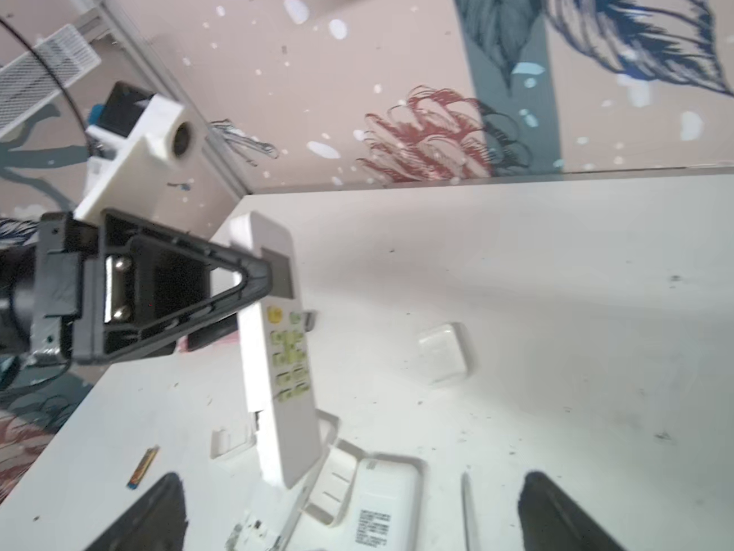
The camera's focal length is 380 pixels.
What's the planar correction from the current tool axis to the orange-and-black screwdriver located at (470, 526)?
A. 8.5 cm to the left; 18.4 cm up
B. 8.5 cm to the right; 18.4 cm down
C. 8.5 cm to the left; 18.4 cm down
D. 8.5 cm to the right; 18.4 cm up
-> B
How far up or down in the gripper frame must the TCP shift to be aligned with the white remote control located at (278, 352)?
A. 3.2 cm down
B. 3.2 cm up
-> A
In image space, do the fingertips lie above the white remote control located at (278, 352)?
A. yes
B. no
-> B
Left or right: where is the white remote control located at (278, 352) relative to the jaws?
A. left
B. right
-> A
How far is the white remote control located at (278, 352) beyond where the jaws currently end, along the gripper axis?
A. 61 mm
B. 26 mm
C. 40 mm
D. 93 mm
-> D
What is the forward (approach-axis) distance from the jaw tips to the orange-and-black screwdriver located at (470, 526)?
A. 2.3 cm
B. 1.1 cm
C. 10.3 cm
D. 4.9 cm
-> C
